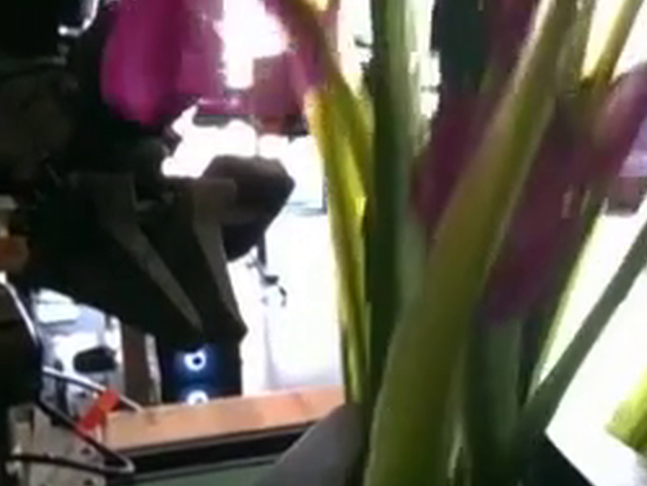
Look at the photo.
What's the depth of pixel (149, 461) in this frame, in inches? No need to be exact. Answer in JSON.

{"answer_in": 26}

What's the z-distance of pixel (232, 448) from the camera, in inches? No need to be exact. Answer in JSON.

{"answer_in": 27}

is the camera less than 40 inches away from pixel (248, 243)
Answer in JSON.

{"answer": true}

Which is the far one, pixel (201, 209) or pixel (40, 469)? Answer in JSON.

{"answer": "pixel (40, 469)"}

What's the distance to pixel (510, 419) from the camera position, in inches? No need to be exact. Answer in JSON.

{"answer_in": 4}

